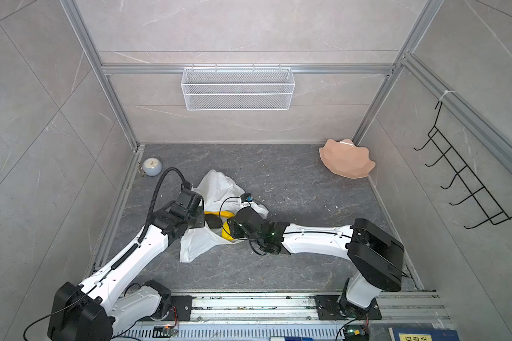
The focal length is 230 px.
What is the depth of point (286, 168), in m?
1.122
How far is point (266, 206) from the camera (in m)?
0.991
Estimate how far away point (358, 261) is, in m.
0.453
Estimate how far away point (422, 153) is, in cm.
84.0
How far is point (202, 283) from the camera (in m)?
0.802
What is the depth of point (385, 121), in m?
1.041
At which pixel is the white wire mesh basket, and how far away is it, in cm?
(276, 91), 89.6 cm
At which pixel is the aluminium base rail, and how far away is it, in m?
(225, 308), 0.761 m
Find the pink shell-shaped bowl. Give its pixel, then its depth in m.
(347, 160), 1.141 m
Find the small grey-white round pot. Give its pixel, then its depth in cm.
(151, 166), 108.1 cm
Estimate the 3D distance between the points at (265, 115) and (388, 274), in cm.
83.5
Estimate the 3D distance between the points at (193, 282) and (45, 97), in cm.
76.0
